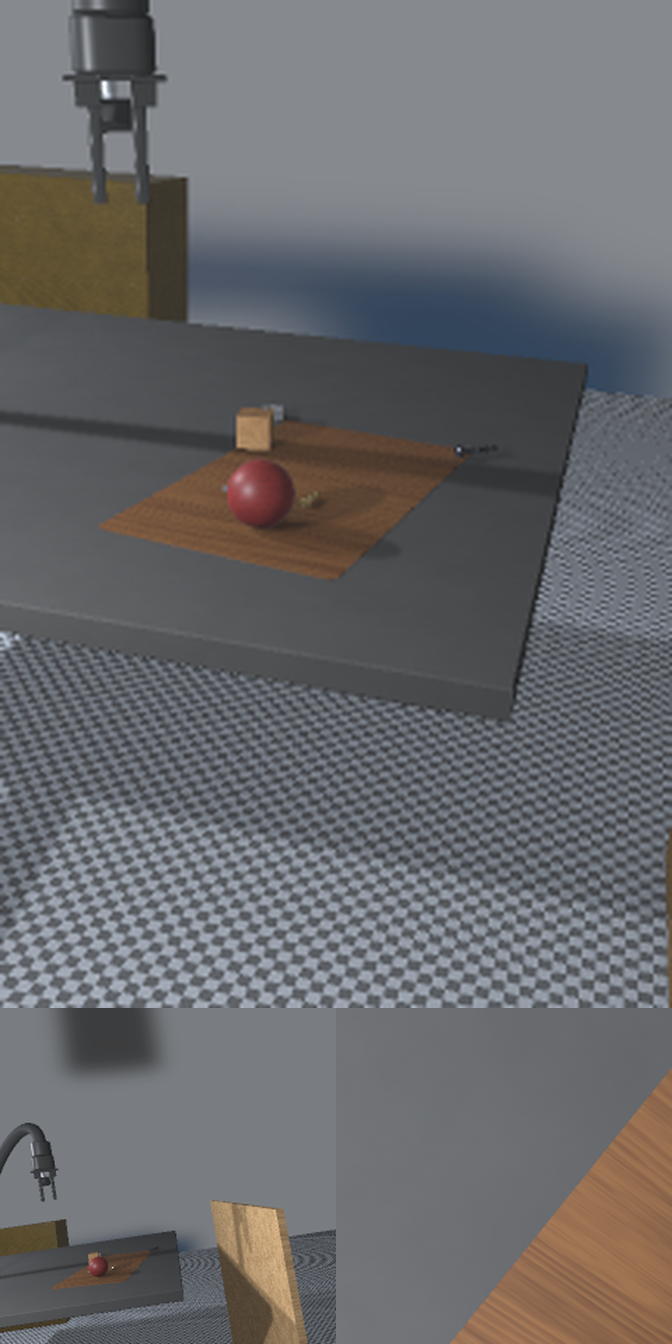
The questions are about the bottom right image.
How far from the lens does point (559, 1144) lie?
368mm

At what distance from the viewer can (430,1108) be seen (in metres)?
0.362

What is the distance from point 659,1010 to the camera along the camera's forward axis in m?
0.352

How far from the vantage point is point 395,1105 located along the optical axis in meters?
0.361

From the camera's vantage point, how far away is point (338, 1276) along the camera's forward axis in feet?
1.258
